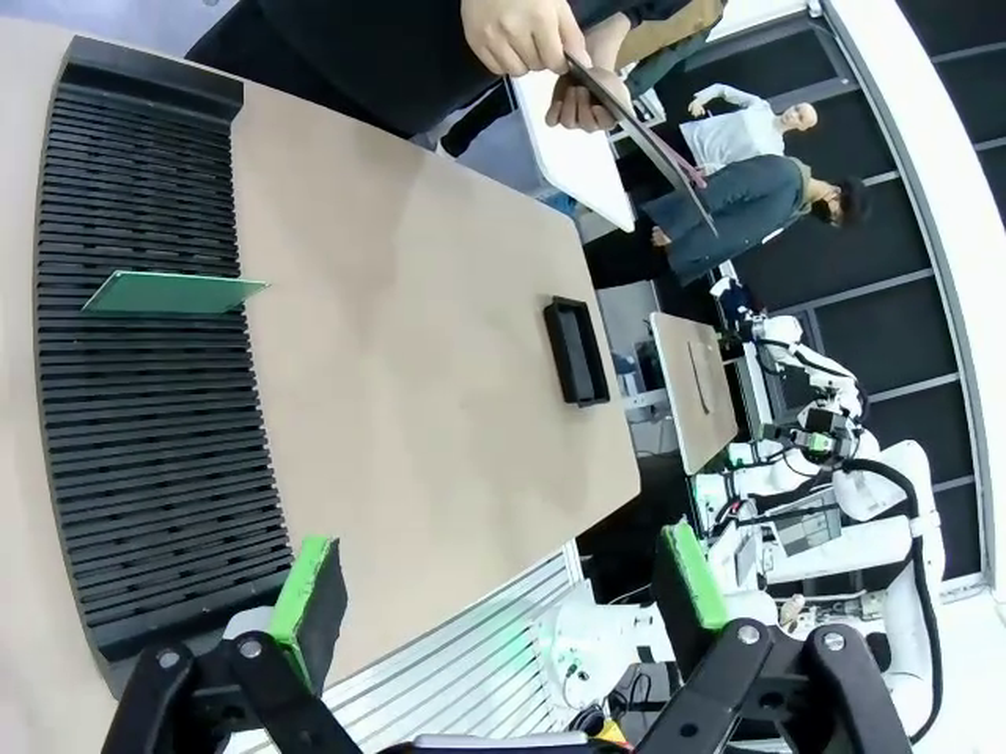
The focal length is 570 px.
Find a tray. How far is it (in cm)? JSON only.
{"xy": [577, 351], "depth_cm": 99.9}
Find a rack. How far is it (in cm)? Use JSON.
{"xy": [159, 409], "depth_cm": 34.9}
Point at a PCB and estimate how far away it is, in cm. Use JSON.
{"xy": [175, 292], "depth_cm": 34.2}
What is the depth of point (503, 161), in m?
2.601
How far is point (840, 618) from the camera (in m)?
4.227
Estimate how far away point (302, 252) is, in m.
0.526
